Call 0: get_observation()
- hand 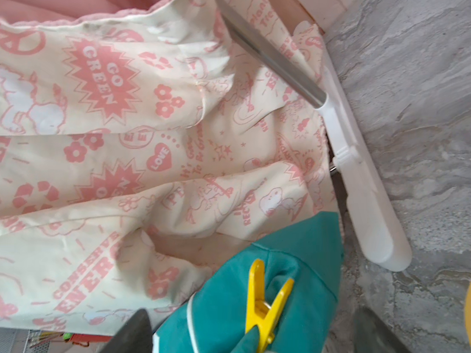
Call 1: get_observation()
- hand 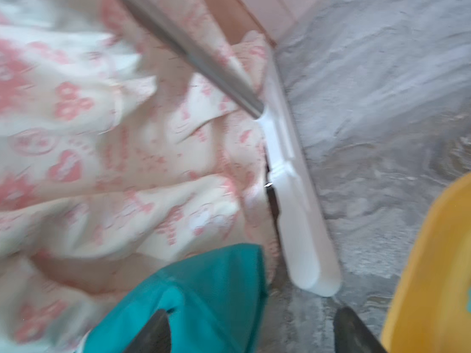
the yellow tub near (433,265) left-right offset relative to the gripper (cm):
right 12
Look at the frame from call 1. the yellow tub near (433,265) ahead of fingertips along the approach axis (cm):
8
